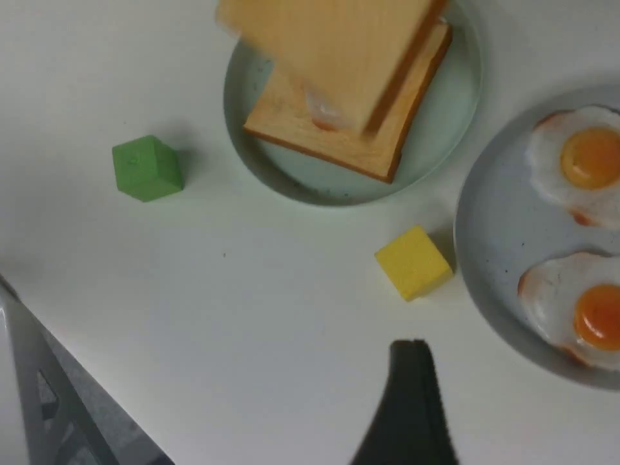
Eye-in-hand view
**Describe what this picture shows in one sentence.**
A white tabletop seen from above holds a pale green plate with bread slices, one of them blurred above the other, a grey plate with two fried eggs, and a green and a yellow block, with dark parts of the gripper at the lower edge.

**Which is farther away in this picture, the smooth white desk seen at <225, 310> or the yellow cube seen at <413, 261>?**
the smooth white desk

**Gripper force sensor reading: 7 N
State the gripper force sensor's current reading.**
The gripper force sensor reads 7 N.

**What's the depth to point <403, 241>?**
14.3 in

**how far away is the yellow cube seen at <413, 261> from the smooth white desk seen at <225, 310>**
5.9 in

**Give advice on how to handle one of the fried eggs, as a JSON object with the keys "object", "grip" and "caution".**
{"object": "fried egg", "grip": "slide a thin, flat tool underneath or hold it lightly by the edge of the white", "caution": "keep it level and avoid pressing on the yolk"}

